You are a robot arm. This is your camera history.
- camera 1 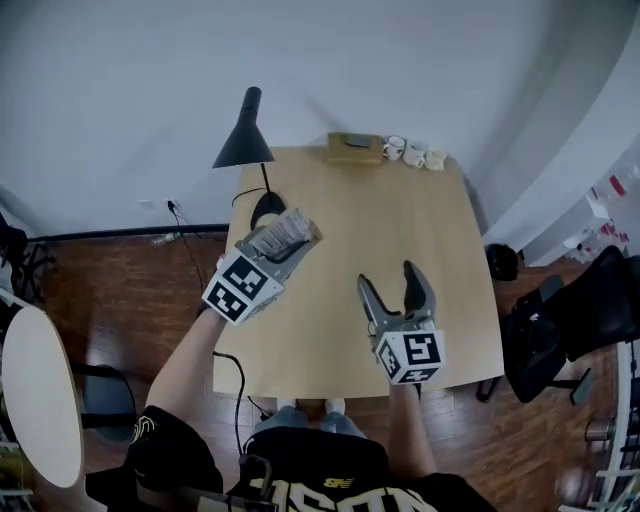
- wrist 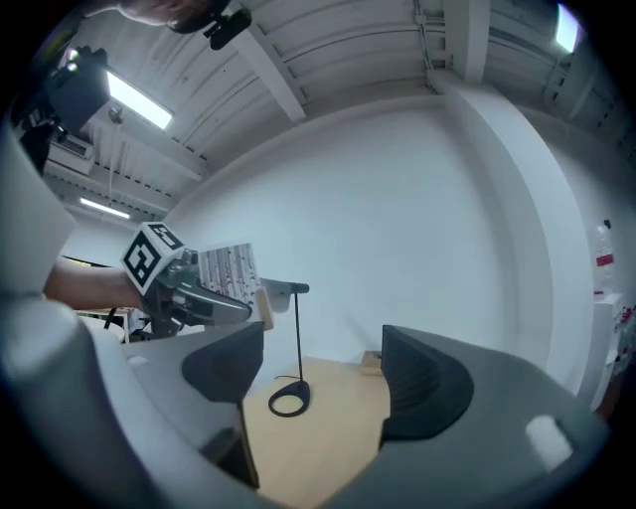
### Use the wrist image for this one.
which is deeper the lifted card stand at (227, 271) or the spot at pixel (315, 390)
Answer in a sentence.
Of the lifted card stand at (227, 271) and the spot at pixel (315, 390), the more remote from the camera is the spot at pixel (315, 390).

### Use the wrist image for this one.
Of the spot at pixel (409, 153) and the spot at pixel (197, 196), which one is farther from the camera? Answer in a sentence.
For the spot at pixel (197, 196) versus the spot at pixel (409, 153), the deeper object is the spot at pixel (197, 196).

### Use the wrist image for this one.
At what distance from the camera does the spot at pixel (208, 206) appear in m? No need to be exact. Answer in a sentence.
The depth at the spot at pixel (208, 206) is 1.66 m.

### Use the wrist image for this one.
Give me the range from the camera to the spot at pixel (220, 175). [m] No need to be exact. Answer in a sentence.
From where the picture was taken, the spot at pixel (220, 175) is about 1.61 m away.

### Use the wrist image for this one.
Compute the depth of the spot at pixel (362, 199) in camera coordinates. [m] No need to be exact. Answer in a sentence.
The estimated depth of the spot at pixel (362, 199) from the camera is 0.87 m.

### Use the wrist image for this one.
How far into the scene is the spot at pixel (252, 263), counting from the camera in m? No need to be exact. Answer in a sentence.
The spot at pixel (252, 263) appears at a camera distance of 0.21 m.

